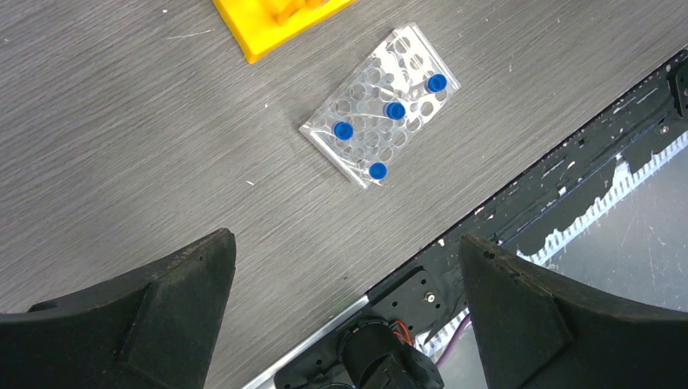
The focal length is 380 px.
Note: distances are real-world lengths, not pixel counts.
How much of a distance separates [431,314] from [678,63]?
1.505 ft

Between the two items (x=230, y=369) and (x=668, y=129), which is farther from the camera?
(x=668, y=129)

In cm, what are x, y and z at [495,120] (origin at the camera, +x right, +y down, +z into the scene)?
(16.6, -8.1, 40.6)

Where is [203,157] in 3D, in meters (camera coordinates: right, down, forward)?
(-0.119, -0.031, 0.320)

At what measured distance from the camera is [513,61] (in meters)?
0.395

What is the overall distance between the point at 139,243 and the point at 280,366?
0.621ft

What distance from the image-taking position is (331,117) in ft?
1.109

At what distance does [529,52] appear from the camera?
39.9 centimetres

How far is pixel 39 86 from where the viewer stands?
27.3 centimetres

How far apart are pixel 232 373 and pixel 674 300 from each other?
0.682 m

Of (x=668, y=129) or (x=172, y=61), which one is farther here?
(x=668, y=129)

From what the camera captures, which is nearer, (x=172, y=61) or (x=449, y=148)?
(x=172, y=61)

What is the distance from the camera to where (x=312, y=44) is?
32.6 centimetres

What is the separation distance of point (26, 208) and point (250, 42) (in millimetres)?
213

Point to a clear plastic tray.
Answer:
(379, 120)

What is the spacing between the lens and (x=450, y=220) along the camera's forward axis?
1.371ft

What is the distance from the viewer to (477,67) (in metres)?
0.383

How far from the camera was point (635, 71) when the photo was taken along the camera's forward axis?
454 millimetres
